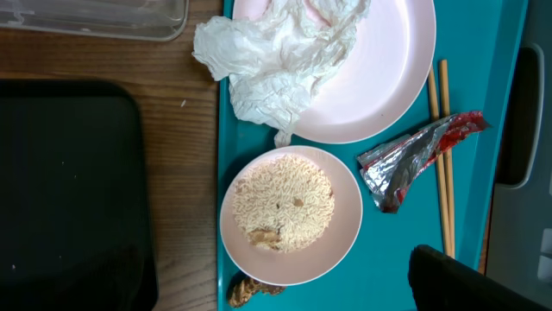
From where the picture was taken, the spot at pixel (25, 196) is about 22.2 centimeters away.
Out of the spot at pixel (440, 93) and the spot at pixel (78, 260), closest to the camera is the spot at pixel (78, 260).
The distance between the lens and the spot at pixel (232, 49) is 20.8 centimeters.
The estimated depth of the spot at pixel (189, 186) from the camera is 25.3 centimeters.
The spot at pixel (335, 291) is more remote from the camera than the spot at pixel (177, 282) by 4.0 centimeters.
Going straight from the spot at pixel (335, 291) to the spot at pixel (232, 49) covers 26.6 centimeters.
